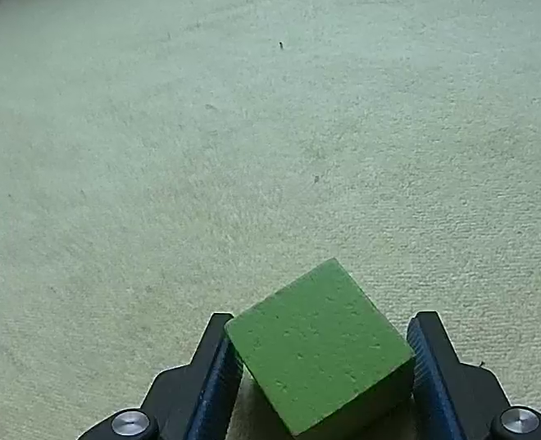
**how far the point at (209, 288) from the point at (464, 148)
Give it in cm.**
11.1 centimetres

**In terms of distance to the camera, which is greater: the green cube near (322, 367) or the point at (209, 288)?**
the point at (209, 288)

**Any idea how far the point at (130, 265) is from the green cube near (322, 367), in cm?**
10.4 centimetres

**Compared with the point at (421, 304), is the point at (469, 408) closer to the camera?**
yes

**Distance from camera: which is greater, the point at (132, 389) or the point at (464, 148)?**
the point at (464, 148)

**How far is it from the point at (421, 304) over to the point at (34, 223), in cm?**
16.7 centimetres

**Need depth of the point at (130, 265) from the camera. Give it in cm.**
18.8 centimetres

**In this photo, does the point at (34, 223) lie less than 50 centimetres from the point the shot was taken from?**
yes

